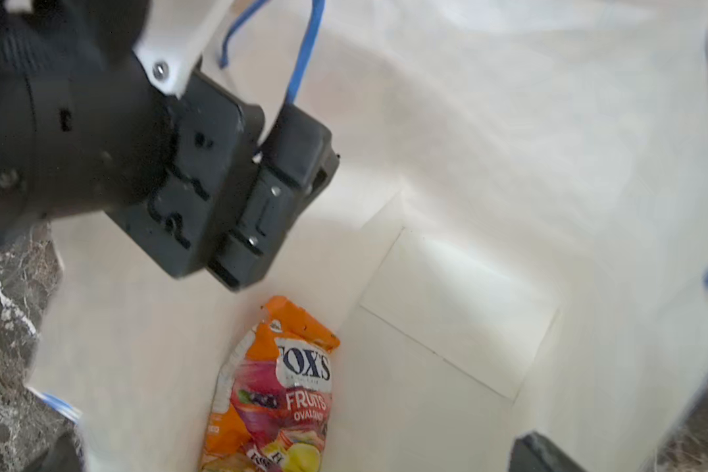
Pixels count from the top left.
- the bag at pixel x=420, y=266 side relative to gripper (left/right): right
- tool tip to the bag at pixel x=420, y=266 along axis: 11.8 inches
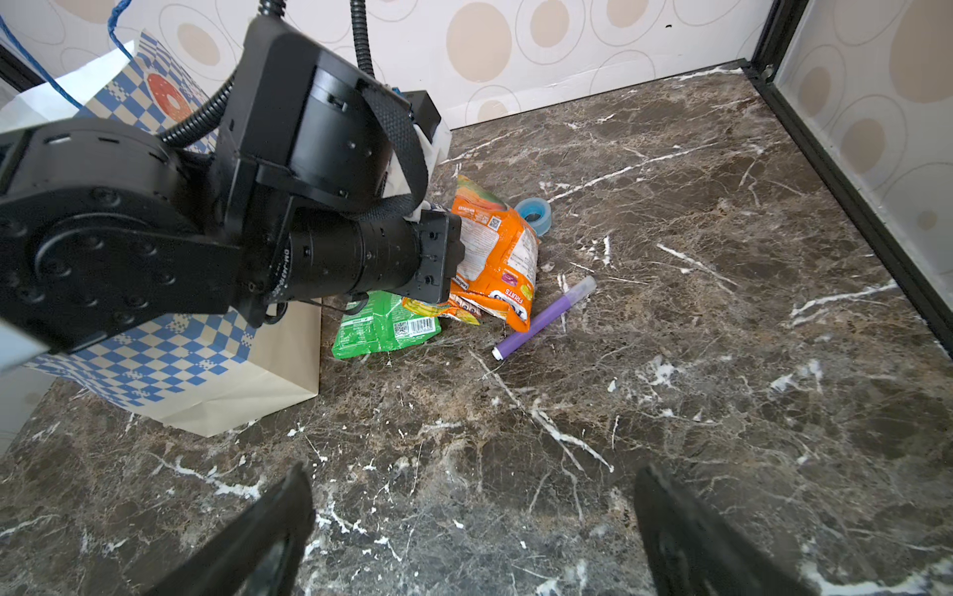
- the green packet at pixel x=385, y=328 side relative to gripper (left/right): left
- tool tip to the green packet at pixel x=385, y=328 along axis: 9.5 inches
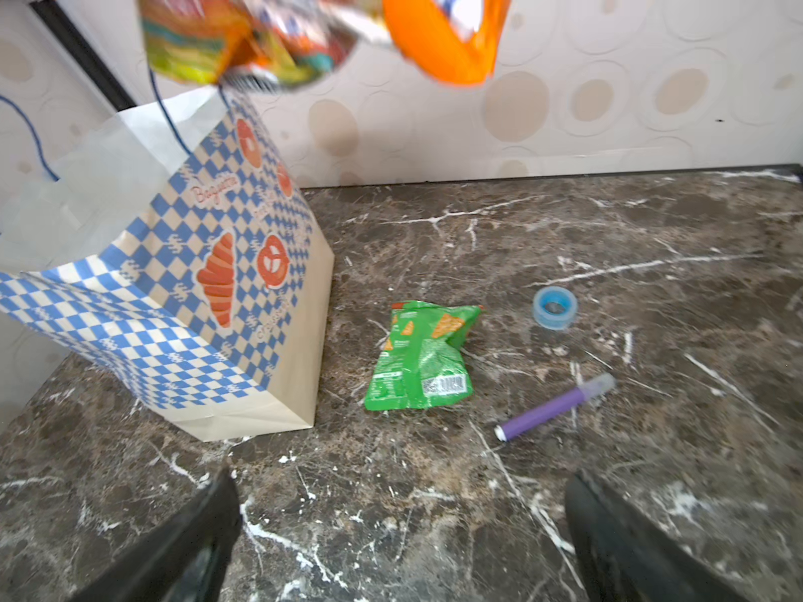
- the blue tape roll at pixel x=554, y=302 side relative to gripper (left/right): right
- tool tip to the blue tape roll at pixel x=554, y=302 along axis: 12.4 inches
